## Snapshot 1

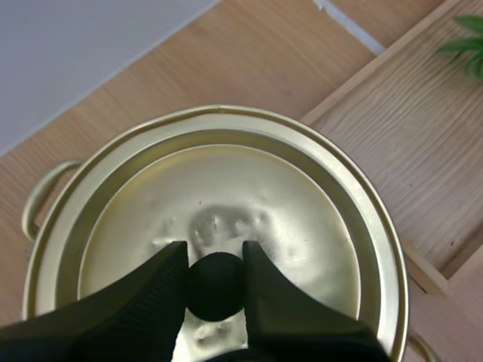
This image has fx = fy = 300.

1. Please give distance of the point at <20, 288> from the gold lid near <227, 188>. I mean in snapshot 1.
19.0 centimeters.
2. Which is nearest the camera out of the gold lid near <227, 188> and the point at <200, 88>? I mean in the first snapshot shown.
The gold lid near <227, 188>.
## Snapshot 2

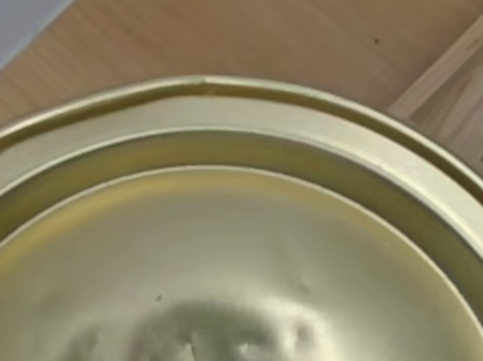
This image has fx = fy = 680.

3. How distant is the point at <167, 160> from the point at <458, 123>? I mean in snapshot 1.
23.9 centimeters.
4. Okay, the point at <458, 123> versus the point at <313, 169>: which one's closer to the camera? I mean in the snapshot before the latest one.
The point at <313, 169>.
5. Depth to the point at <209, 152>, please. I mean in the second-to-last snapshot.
15.1 centimeters.
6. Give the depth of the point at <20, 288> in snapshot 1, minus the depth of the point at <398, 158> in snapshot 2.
7.3 centimeters.
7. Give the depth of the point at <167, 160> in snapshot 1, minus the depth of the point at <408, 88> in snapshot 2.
-10.3 centimeters.
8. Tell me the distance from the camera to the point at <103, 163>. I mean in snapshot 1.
14.2 centimeters.
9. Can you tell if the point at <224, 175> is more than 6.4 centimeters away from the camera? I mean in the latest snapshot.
Yes.
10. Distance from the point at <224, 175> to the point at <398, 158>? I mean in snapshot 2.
3.8 centimeters.
